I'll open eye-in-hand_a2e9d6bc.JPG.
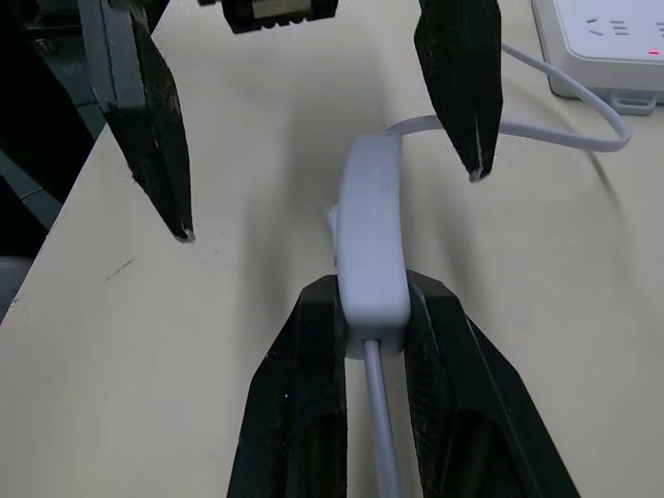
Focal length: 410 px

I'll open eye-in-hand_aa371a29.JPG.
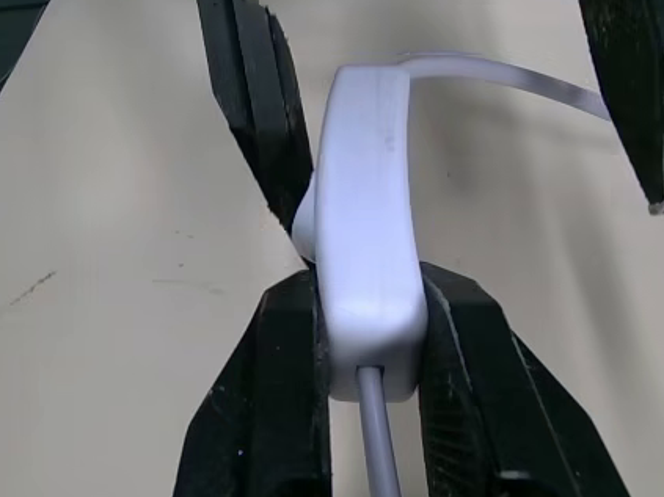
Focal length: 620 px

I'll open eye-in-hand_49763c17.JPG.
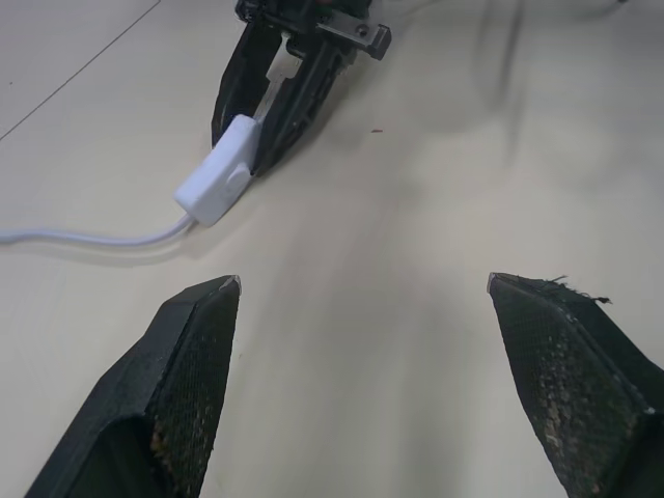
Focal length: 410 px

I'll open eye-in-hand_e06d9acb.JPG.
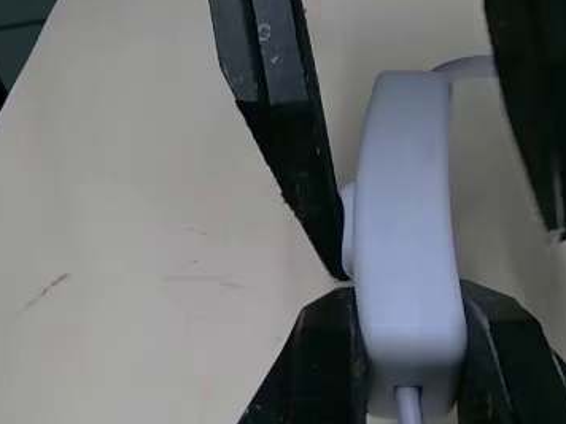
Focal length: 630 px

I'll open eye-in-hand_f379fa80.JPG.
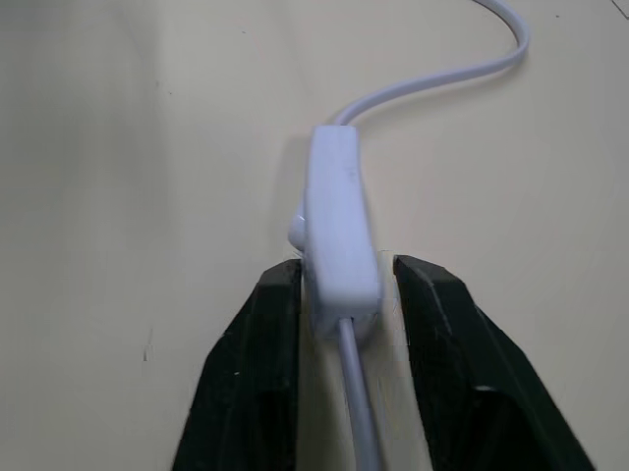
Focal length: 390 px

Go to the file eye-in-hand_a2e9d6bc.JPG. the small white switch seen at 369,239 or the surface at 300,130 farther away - The surface at 300,130.
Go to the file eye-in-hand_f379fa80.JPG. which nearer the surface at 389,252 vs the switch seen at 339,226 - The switch seen at 339,226.
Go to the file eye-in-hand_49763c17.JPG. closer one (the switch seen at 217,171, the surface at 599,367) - The surface at 599,367.
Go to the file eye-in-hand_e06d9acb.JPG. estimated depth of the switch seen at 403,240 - 0.084m.
